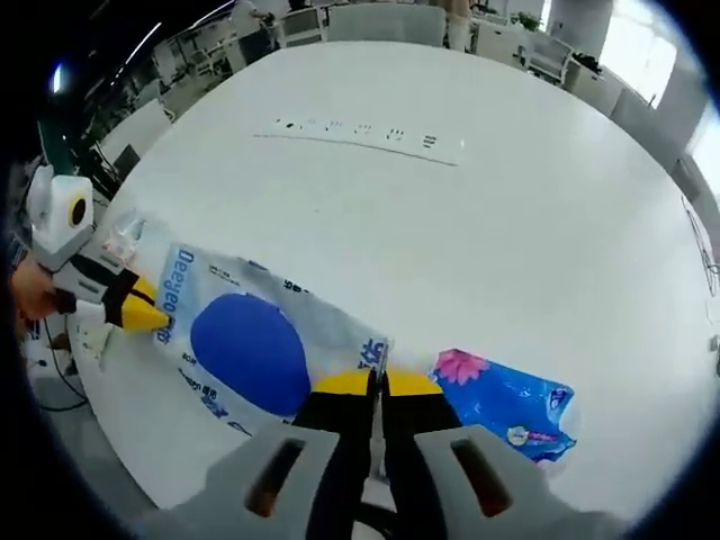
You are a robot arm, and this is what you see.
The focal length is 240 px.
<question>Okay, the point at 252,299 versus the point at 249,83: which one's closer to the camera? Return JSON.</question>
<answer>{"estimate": "point at 252,299"}</answer>
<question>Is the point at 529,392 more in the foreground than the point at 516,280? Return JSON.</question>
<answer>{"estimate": true}</answer>
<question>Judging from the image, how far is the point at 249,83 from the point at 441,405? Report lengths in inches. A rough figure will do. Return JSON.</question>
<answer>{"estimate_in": 28}</answer>
